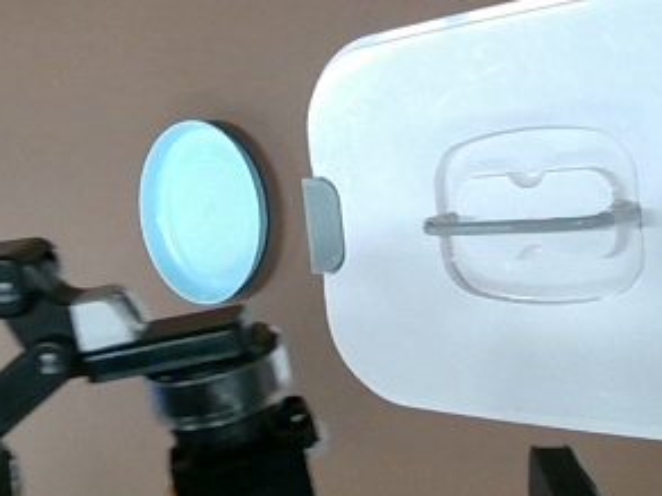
Prompt: Guess how far the switch at (250, 494) is from the lens. Give it in m.
Response: 0.264

Prompt: Estimate the distance that separates the spot at pixel (470, 109) and the switch at (250, 494). Give it in m.
Response: 0.299

Prompt: So how far away from us is the spot at pixel (631, 275) in this picture, in m?
Response: 0.456

Prompt: From the camera's point of view, is the spot at pixel (388, 406) more than 1 m away?
Response: No

Prompt: Quick check: how far is the spot at pixel (39, 157) from the spot at pixel (41, 386), in m?
Response: 0.909

Prompt: Checking: how far is the spot at pixel (41, 386) from my camera right now, in m?
Response: 0.256

Prompt: Is the spot at pixel (223, 422) more in the foreground than the spot at pixel (363, 64)?
Response: Yes

